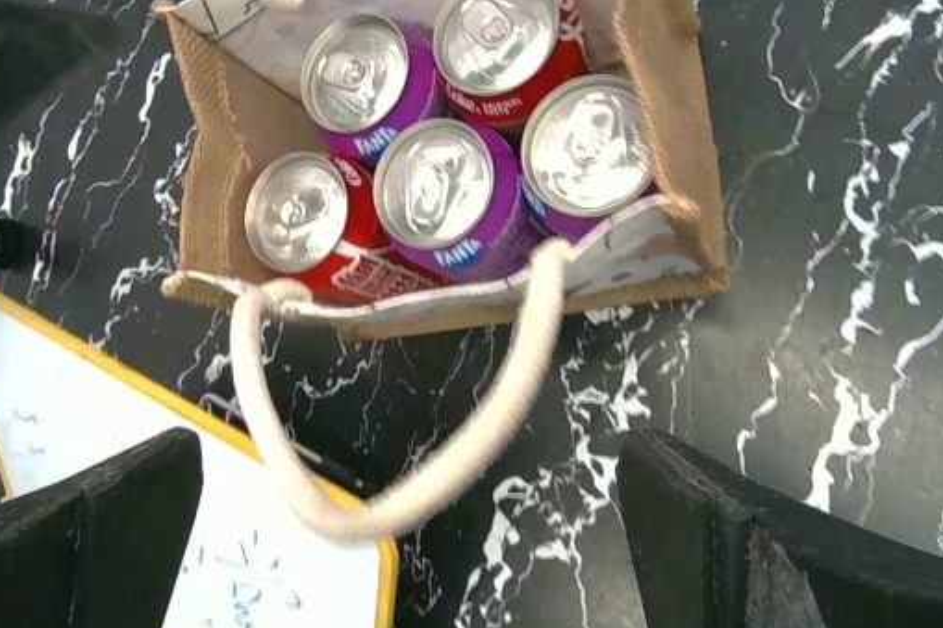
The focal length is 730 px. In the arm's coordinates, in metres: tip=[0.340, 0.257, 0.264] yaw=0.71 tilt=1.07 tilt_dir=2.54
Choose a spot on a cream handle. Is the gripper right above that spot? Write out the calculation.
Cream handle: pixel (393, 514)
Spot straight below the gripper: (471, 443)
Gap right in the image ≈ -0.020 m
Gap up in the image ≈ -0.017 m
Image right, in the arm's axes = (cos(yaw), sin(yaw)) = (cos(0.71), sin(0.71)) = (0.758, 0.652)
Image up, in the arm's axes = (-sin(yaw), cos(yaw)) = (-0.652, 0.758)
Move = gap right * image right + gap up * image up = -0.020 * (0.758, 0.652) + (-0.017) * (-0.652, 0.758) = (-0.004, -0.026) m
Goal = tip + move = (0.340, 0.257) + (-0.004, -0.026) = (0.336, 0.231) m
Length of the move = sqrt((-0.004)^2 + (-0.026)^2) = 0.026 m
Lined up (within 0.02 m)? 0.026 >= 0.02, so no
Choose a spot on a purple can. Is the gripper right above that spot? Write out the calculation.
Purple can: pixel (367, 73)
Spot straight below the gripper: (471, 443)
Gap right in the image ≈ -0.085 m
Gap up in the image ≈ 0.162 m
Image right, in the arm's axes = (cos(yaw), sin(yaw)) = (cos(0.71), sin(0.71)) = (0.758, 0.652)
Image up, in the arm's axes = (-sin(yaw), cos(yaw)) = (-0.652, 0.758)
Move = gap right * image right + gap up * image up = -0.085 * (0.758, 0.652) + 0.162 * (-0.652, 0.758) = (-0.170, 0.067) m
Goal = tip + move = (0.340, 0.257) + (-0.170, 0.067) = (0.170, 0.324) m
Length of the move = sqrt((-0.170)^2 + 0.067^2) = 0.183 m
Lined up (within 0.02 m)? 0.183 >= 0.02, so no
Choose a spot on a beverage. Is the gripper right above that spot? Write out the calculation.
Beverage: pixel (508, 37)
Spot straight below the gripper: (471, 443)
Gap right in the image ≈ -0.019 m (measured in the arm's xy plane; from this camera angle, the point appears right of the landing spot)
Gap up in the image ≈ 0.163 m
Image right, in the arm's axes = (cos(yaw), sin(yaw)) = (cos(0.71), sin(0.71)) = (0.758, 0.652)
Image up, in the arm's axes = (-sin(yaw), cos(yaw)) = (-0.652, 0.758)
Move = gap right * image right + gap up * image up = -0.019 * (0.758, 0.652) + 0.163 * (-0.652, 0.758) = (-0.121, 0.111) m
Goal = tip + move = (0.340, 0.257) + (-0.121, 0.111) = (0.219, 0.368) m
Length of the move = sqrt((-0.121)^2 + 0.111^2) = 0.164 m
Lined up (within 0.02 m)? 0.164 >= 0.02, so no
